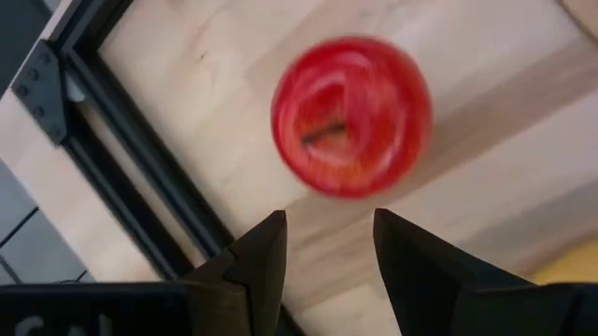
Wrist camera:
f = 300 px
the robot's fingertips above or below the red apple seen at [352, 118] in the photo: below
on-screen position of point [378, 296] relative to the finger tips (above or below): below
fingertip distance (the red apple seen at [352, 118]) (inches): 2
